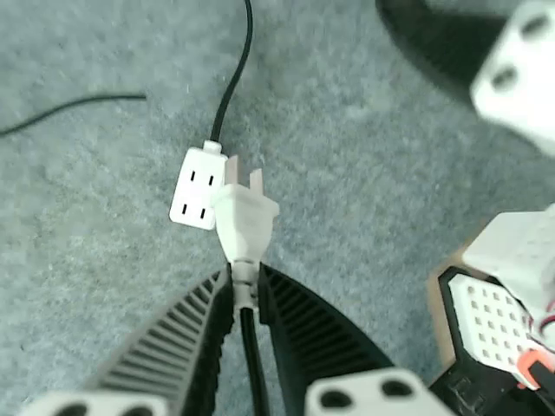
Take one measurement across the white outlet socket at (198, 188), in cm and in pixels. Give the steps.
Real size ≈ 5.8 cm
Endpoints: (190, 225), (210, 141)
Size in pixels = √((210 − 190)² + (225 − 141)²) = 86 px
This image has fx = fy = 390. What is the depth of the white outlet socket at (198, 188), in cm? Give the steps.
Distance = focal length × real size ÷ size in pixels = 390 × 5.8 ÷ 86 = 26.3 cm
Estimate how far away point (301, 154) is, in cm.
27.2
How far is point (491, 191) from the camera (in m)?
0.276
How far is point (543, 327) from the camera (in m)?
0.250
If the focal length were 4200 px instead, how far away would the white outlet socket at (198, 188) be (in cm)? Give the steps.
Distance = focal length × real size ÷ size in pixels = 4200 × 5.8 ÷ 86 = 283.3 cm
